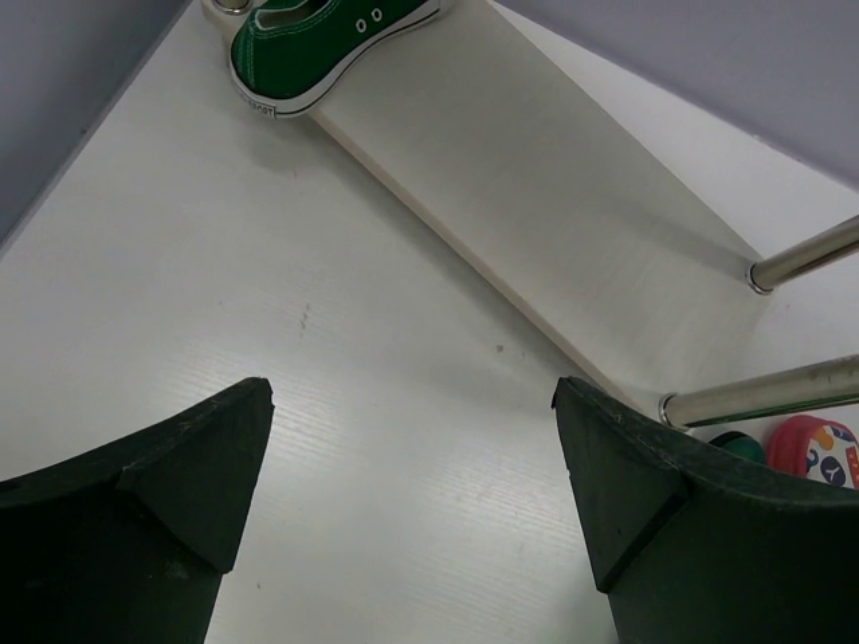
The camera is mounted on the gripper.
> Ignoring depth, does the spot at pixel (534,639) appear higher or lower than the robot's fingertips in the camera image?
Lower.
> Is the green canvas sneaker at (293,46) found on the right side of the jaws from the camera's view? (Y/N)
N
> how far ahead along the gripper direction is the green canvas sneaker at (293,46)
About 27.7 cm.
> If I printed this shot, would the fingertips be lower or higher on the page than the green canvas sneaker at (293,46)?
Lower.
